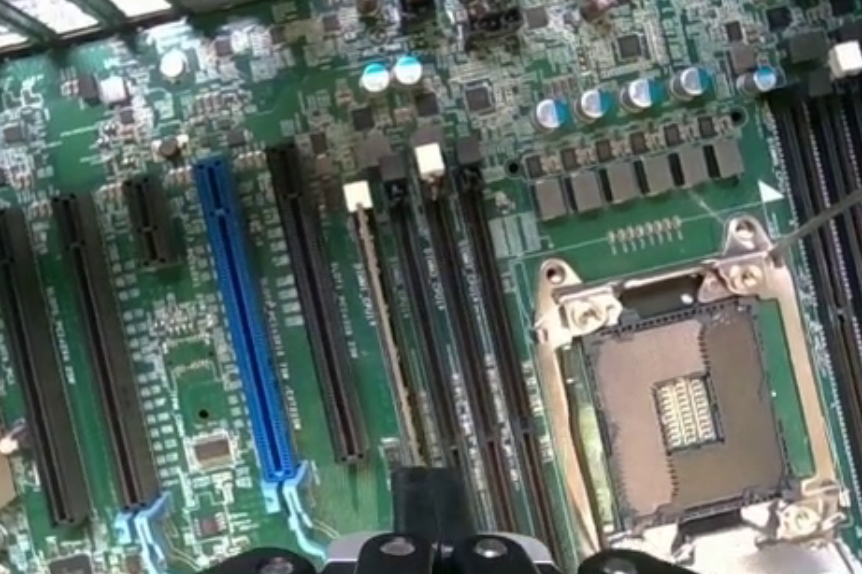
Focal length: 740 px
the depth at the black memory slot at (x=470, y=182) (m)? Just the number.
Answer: 0.199
